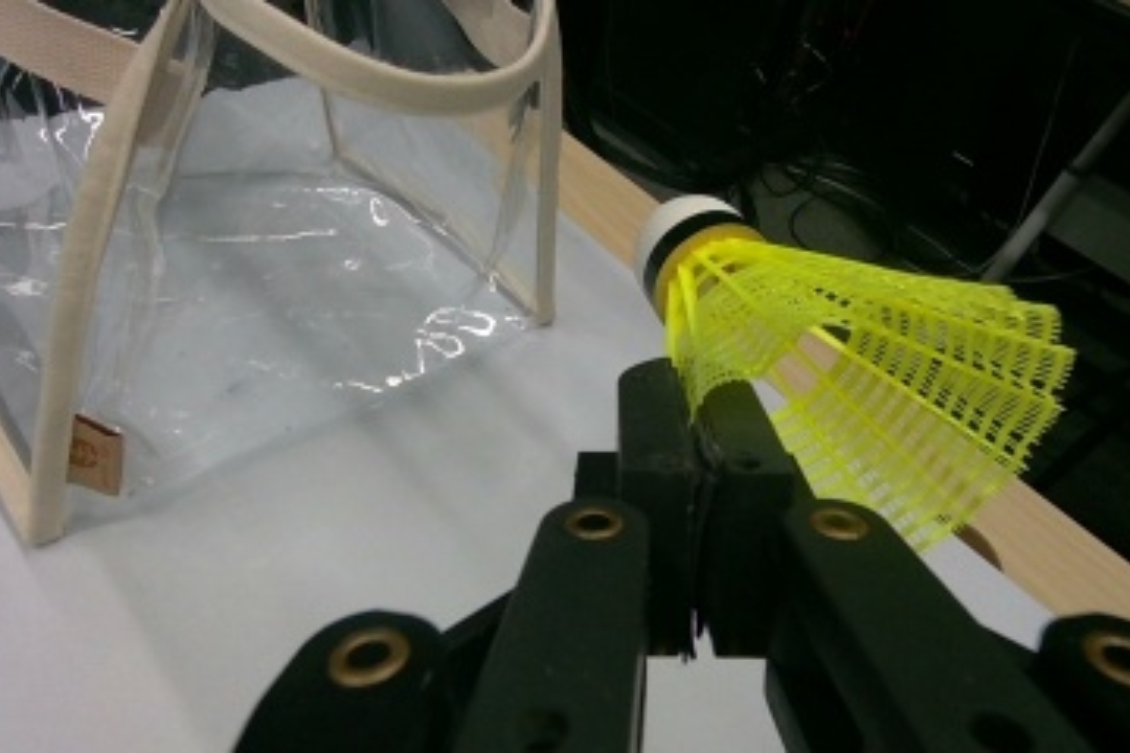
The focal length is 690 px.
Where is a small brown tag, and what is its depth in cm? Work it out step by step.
Pixel: (95, 440)
Edge pixels: (70, 454), (120, 454)
Span in pixels = 120 - 70 = 50 px
Physical span ≈ 1.9 cm
Depth = focal length * physical span / span in pixels = 690 * 1.9 / 50 = 26.2 cm
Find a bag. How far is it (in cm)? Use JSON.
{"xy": [258, 180], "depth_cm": 41.7}
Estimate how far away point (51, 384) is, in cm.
22.7
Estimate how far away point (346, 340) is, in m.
0.352
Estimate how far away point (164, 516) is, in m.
0.273
